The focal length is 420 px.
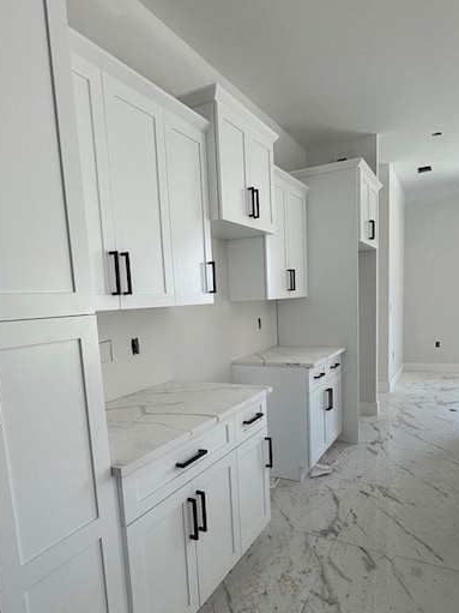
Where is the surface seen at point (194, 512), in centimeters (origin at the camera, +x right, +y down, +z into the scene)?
(-14, 84, 158)

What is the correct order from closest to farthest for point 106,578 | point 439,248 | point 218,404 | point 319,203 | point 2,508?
point 2,508 < point 106,578 < point 218,404 < point 319,203 < point 439,248

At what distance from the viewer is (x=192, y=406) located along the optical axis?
194 centimetres

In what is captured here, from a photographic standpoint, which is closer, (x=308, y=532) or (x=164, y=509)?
(x=164, y=509)

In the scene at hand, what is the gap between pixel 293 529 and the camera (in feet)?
7.98

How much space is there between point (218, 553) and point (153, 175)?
1731 millimetres

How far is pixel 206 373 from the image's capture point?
2.89m

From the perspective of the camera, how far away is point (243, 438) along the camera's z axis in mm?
2035

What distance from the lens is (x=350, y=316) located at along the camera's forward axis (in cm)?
380

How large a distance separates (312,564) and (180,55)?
3.05m

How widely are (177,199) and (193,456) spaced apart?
1.21m

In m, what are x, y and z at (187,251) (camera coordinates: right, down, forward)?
(-0.21, -0.26, 2.13)

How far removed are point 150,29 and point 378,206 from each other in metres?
3.28

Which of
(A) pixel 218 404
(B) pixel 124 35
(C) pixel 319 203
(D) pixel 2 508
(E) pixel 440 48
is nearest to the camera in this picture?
(D) pixel 2 508

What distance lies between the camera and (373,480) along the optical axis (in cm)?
305

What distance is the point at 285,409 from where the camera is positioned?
10.1ft

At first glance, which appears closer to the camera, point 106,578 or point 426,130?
point 106,578

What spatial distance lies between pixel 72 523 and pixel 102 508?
0.12m

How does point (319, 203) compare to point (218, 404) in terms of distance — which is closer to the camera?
point (218, 404)

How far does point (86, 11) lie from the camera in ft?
7.03

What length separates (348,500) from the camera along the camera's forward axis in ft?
9.04

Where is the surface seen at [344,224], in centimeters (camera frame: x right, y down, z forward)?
(101, -68, 384)

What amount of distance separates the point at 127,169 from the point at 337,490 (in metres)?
2.52
